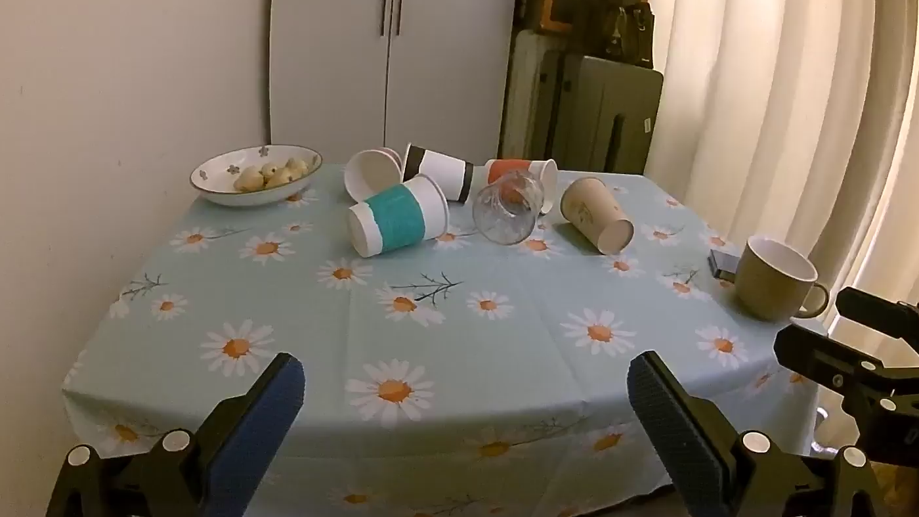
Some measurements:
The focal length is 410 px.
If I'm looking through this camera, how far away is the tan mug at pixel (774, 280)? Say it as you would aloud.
thirteen inches
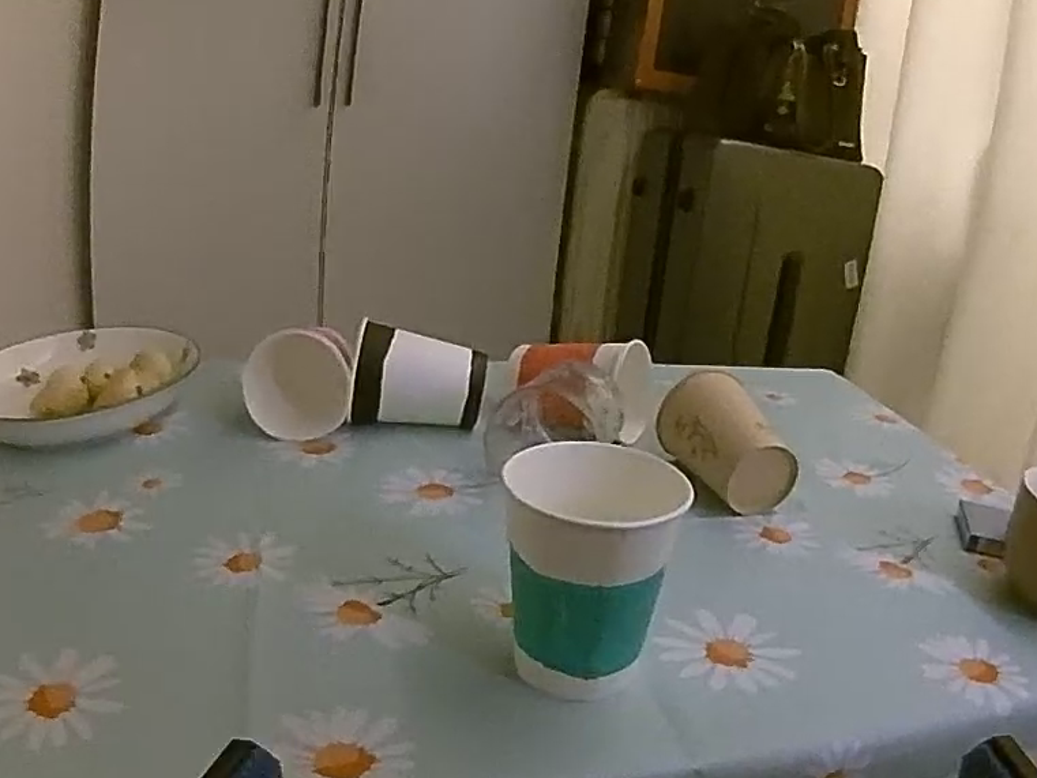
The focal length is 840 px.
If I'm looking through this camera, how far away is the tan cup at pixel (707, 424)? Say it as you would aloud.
twenty-one inches
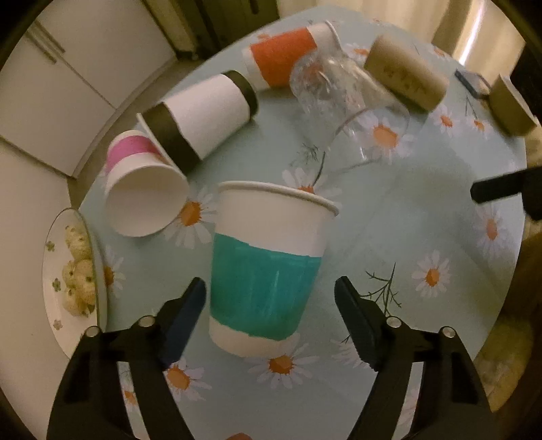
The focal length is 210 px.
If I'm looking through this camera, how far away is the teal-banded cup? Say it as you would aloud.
four inches
